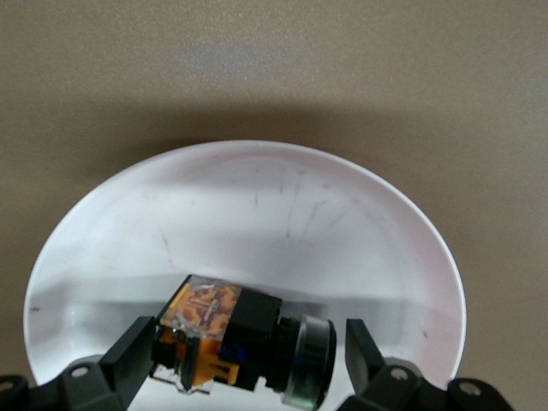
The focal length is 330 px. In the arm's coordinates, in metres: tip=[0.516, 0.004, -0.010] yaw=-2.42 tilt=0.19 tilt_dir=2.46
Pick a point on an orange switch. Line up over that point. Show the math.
Orange switch: at (239, 338)
Where the gripper would land: (254, 327)
Gap right in the image: about -0.004 m
Gap up in the image: about 0.024 m, ignoring height (the point only appears below the landing spot because of the viewpoint)
Image right, in the arm's axes = (cos(yaw), sin(yaw)) = (cos(-2.42), sin(-2.42)) = (-0.751, -0.661)
Image up, in the arm's axes = (-sin(yaw), cos(yaw)) = (0.661, -0.751)
Move = gap right * image right + gap up * image up = -0.004 * (-0.751, -0.661) + 0.024 * (0.661, -0.751) = (0.019, -0.015) m
Goal = tip + move = (0.516, 0.004) + (0.019, -0.015) = (0.535, -0.011) m
Distance to move = sqrt(0.019^2 + (-0.015)^2) = 0.024 m
Lined up before moving (within 0.02 m)? 0.024 >= 0.02, so no
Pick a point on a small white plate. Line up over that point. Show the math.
Small white plate: at (257, 205)
Where the gripper would land: (254, 327)
Gap right in the image: about 0.004 m
Gap up in the image: about 0.066 m
Image right, in the arm's axes = (cos(yaw), sin(yaw)) = (cos(-2.42), sin(-2.42)) = (-0.751, -0.661)
Image up, in the arm's axes = (-sin(yaw), cos(yaw)) = (0.661, -0.751)
Move = gap right * image right + gap up * image up = 0.004 * (-0.751, -0.661) + 0.066 * (0.661, -0.751) = (0.041, -0.052) m
Goal = tip + move = (0.516, 0.004) + (0.041, -0.052) = (0.557, -0.048) m
Distance to move = sqrt(0.041^2 + (-0.052)^2) = 0.066 m
Lined up before moving (within 0.02 m)? 0.066 >= 0.02, so no
